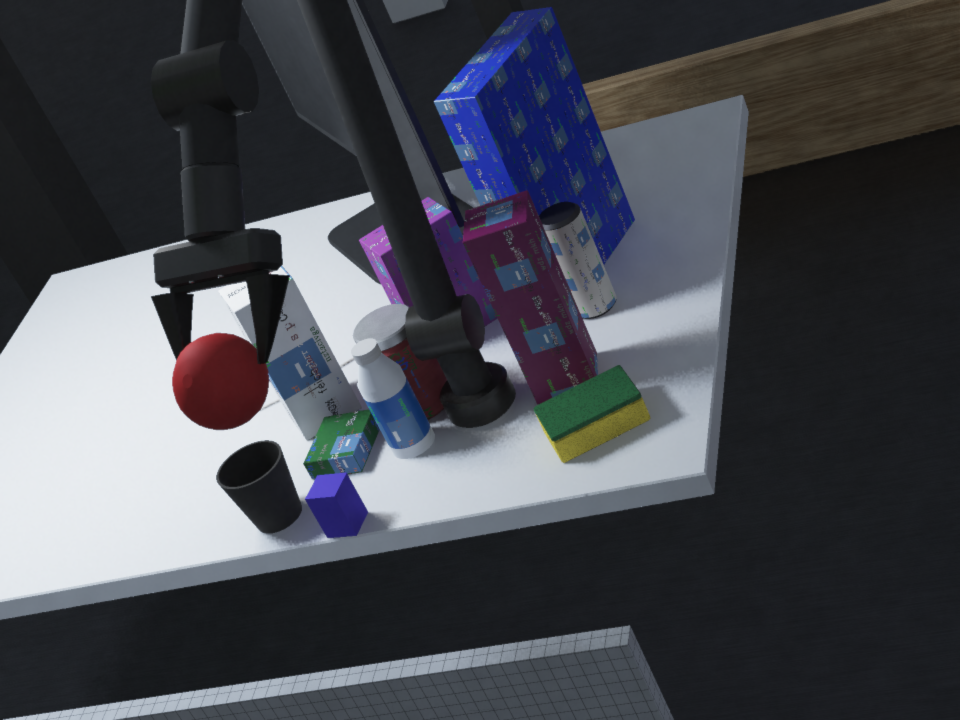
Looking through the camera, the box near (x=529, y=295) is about 1.77 m away.
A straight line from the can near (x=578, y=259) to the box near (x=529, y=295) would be 0.15 m long.
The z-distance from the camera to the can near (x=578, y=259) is 1.89 m.
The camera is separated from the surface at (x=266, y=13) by 2.27 m.
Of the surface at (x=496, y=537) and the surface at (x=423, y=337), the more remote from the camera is the surface at (x=496, y=537).
